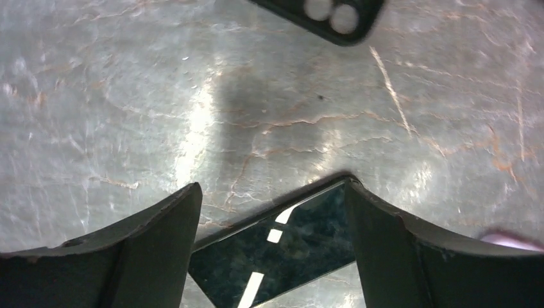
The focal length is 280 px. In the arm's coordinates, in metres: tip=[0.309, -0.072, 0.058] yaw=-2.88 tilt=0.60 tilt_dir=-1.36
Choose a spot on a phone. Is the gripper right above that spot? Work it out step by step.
Phone: at (289, 246)
Spot straight below the gripper: (270, 161)
Gap right in the picture ~ 0.013 m
Gap up in the picture ~ -0.067 m
Picture right, in the arm's axes = (cos(yaw), sin(yaw)) = (cos(-2.88), sin(-2.88)) = (-0.966, -0.259)
Picture up, in the arm's axes = (-sin(yaw), cos(yaw)) = (0.259, -0.966)
Move = gap right * picture right + gap up * picture up = 0.013 * (-0.966, -0.259) + (-0.067) * (0.259, -0.966) = (-0.030, 0.061) m
Target = tip + move = (0.309, -0.072) + (-0.030, 0.061) = (0.279, -0.011) m
Distance to move = sqrt((-0.030)**2 + 0.061**2) = 0.068 m
Lined up (within 0.02 m)? 0.068 >= 0.02, so no
